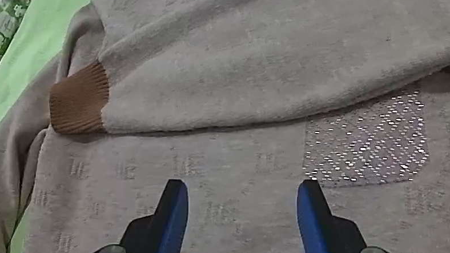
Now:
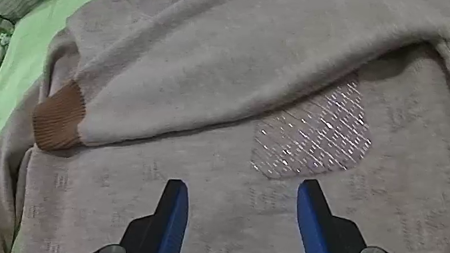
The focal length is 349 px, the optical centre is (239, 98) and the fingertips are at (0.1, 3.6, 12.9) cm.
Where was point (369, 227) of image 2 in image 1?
[423, 243]
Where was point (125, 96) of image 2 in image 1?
[158, 83]
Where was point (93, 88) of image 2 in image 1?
[120, 71]
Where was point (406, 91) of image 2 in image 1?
out of view
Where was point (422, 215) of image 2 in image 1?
out of view
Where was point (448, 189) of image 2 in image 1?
out of view
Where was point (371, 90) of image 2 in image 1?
[431, 102]
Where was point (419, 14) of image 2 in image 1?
out of view
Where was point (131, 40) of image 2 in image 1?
[167, 23]
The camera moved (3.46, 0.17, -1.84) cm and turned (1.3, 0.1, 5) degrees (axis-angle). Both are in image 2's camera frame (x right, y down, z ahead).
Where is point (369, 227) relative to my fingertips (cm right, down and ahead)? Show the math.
Same point in image 1: (423, 243)
Lens distortion: too large to triangulate
Depth ≈ 17.0 cm
Right of the camera ≈ 7.1 cm
Down from the camera ≈ 7.0 cm
From the fingertips = (right, down, depth) - fingertips = (7.1, 7.0, 17.0) - (0.1, 3.6, 12.9) = (7.0, 3.4, 4.1) cm
If I closed now, would that point be between the fingertips? no
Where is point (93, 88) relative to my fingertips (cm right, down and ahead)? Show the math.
Same point in image 1: (120, 71)
Lens distortion: too large to triangulate
Depth ≈ 33.2 cm
Right of the camera ≈ -14.8 cm
Down from the camera ≈ -1.0 cm
From the fingertips = (right, down, depth) - fingertips = (-14.8, -1.0, 33.2) - (0.1, 3.6, 12.9) = (-14.9, -4.6, 20.3) cm
If I closed now, would that point be between the fingertips? no
